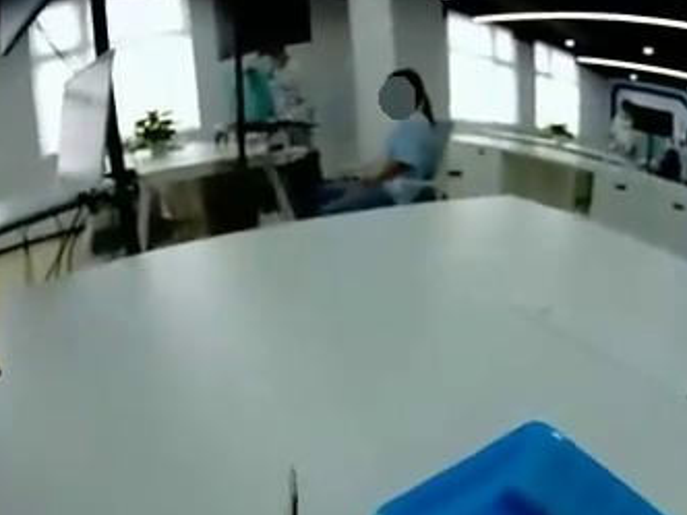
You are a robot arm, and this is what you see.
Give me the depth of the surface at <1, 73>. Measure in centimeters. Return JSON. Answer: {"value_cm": 289.5}
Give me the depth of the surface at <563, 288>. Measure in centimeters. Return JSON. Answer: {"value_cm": 54.0}
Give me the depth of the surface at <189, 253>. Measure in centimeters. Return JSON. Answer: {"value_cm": 65.5}
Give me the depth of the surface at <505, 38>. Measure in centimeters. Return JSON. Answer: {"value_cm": 484.8}
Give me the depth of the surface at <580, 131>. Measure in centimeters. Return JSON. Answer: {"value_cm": 524.5}
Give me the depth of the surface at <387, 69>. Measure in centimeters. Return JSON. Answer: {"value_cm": 361.4}
